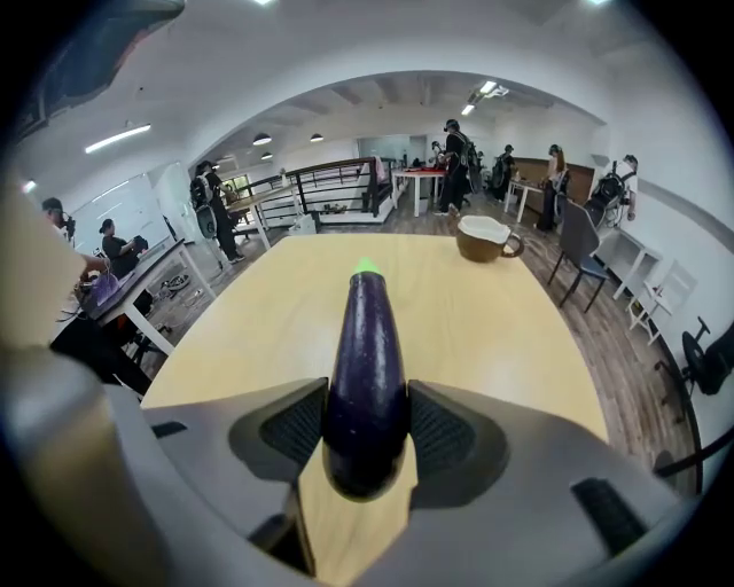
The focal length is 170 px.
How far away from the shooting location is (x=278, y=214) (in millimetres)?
3440

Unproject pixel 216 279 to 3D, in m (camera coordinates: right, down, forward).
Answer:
(-2.276, -0.227, 2.087)

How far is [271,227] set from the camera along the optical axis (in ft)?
10.72

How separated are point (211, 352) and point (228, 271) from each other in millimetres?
2771

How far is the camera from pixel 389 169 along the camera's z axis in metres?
3.28

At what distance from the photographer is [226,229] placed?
205.4 cm

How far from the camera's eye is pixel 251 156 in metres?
4.45

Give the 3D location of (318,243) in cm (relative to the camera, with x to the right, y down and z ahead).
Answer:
(-13.1, -13.1, 42.7)

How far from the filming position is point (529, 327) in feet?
0.64

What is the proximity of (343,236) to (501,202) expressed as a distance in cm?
610.0

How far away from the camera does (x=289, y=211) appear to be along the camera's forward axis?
134.28 inches

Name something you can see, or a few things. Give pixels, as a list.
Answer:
- eggplant [368,334]

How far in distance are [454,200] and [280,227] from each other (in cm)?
347.4

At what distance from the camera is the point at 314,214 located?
102.96 inches
